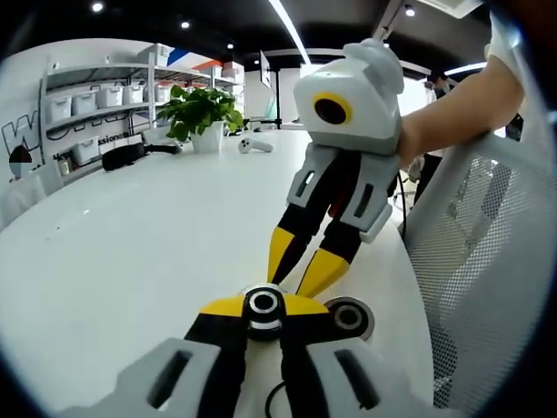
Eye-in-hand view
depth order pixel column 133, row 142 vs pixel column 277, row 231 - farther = Pixel column 133, row 142
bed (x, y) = Not in the image
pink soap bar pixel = No pink soap bar in view
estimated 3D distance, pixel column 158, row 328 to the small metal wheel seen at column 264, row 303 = 89 mm
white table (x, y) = column 119, row 243
